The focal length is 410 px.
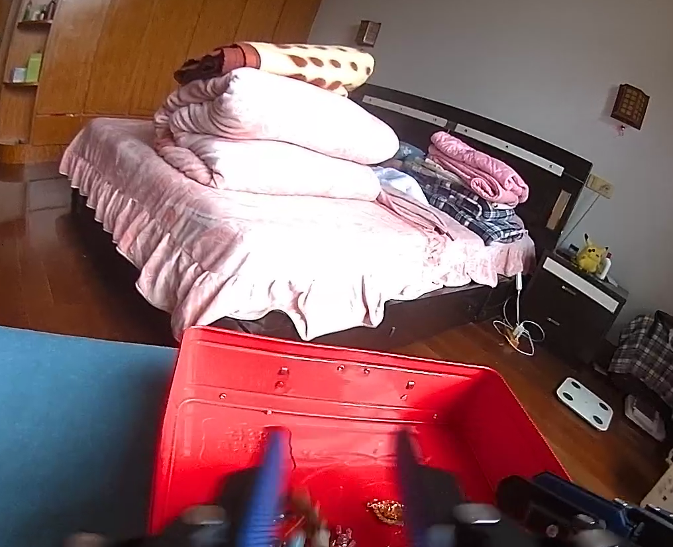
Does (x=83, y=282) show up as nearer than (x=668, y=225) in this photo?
Yes

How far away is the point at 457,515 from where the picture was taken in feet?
0.241

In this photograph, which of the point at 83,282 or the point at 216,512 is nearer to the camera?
the point at 216,512

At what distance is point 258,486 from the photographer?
88 millimetres

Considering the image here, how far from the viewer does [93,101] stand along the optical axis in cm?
252.5

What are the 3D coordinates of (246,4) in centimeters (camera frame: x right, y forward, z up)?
(-77.1, 293.4, 238.8)

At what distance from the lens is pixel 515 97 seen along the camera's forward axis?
7.624 ft

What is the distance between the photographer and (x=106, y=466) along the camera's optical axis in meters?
0.201

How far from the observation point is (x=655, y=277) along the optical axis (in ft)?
5.974

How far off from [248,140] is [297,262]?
35.6 cm

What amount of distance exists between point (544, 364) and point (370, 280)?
3.989ft

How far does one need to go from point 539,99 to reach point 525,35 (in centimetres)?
50.5

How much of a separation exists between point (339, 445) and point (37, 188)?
2690mm

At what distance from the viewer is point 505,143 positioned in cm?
236.9

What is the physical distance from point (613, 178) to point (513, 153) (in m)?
0.654

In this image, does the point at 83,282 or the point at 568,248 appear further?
the point at 568,248

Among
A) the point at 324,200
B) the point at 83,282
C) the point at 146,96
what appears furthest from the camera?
the point at 146,96

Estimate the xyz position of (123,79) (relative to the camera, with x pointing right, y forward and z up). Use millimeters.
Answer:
(-1634, 2613, 1574)

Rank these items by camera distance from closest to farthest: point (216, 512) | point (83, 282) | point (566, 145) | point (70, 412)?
point (216, 512) < point (70, 412) < point (83, 282) < point (566, 145)

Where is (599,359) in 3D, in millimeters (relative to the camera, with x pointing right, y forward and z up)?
(1508, 1936, -436)

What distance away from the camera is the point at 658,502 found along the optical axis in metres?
0.899

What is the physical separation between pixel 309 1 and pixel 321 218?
3370 mm

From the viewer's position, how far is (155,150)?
1.194 metres
